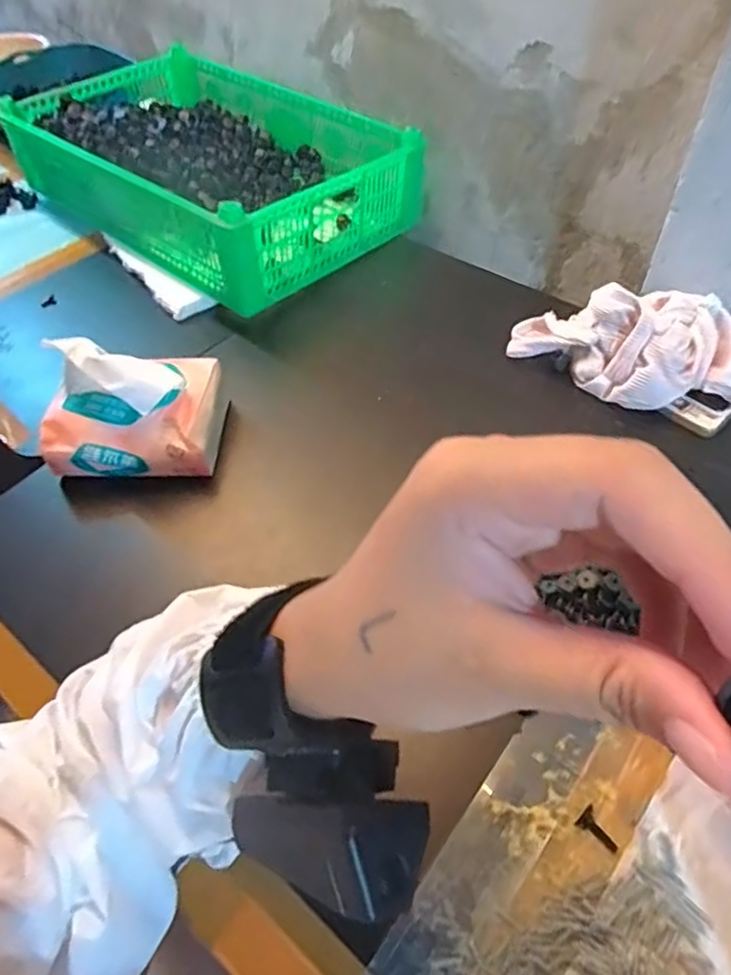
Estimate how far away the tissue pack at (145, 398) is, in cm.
51.7
